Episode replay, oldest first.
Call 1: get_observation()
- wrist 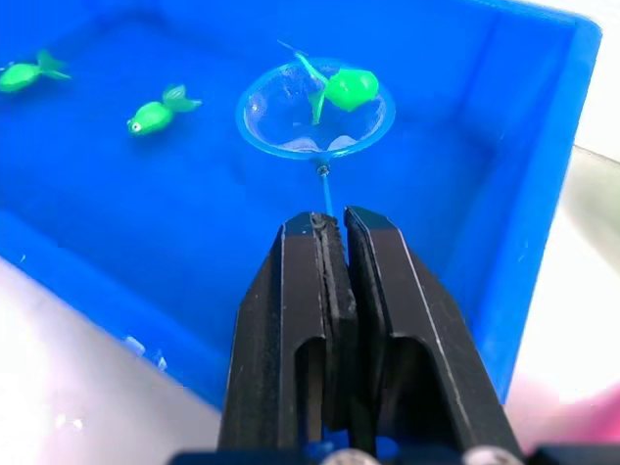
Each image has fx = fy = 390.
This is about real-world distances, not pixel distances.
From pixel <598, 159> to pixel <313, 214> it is 219 millimeters.
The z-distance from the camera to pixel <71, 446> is 152 millimeters.
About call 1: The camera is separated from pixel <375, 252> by 69 millimeters.
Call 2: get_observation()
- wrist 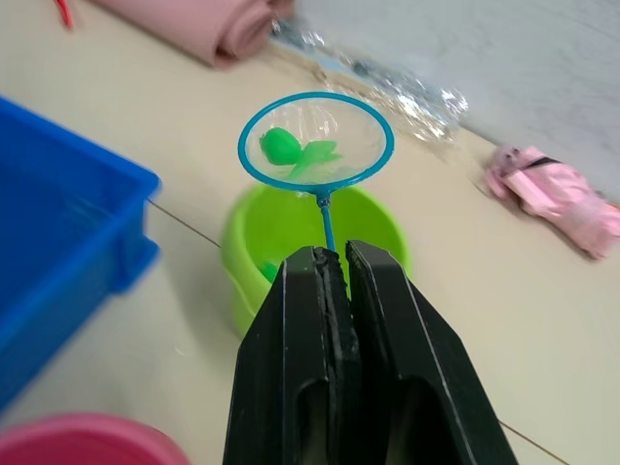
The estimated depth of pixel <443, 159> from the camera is 513 millimeters.
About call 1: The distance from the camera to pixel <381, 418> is 63 millimeters.
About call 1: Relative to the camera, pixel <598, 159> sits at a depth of 221 millimeters.
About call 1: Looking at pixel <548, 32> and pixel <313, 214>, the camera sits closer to pixel <313, 214>.
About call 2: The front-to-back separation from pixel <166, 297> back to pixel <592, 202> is 179 millimeters.
